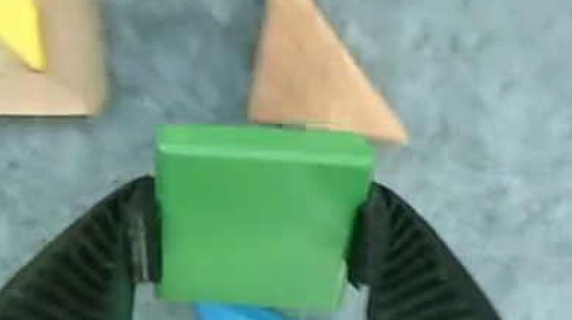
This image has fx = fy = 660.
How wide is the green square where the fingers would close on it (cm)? 3.4 centimetres
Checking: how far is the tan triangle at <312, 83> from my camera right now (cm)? 13.4 centimetres
